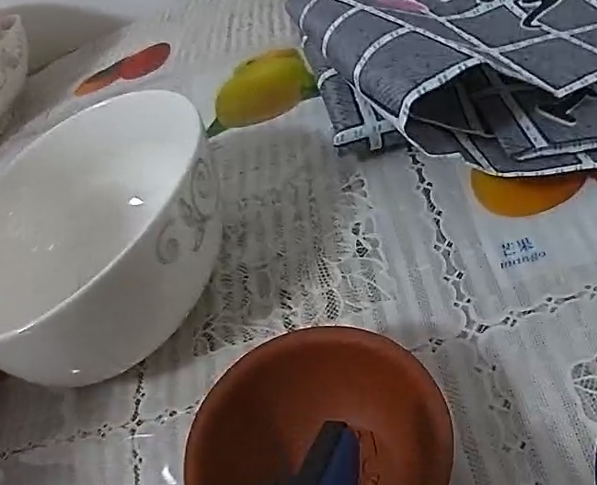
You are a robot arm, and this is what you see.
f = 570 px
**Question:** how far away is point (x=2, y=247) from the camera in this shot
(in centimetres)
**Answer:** ~22.3cm

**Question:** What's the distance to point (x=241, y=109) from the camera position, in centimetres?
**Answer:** ~30.8cm

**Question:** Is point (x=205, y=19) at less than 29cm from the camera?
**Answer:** No

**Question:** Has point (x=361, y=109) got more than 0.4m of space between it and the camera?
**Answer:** No

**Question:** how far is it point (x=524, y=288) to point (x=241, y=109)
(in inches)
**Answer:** ~7.5in

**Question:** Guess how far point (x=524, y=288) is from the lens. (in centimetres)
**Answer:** ~17.5cm

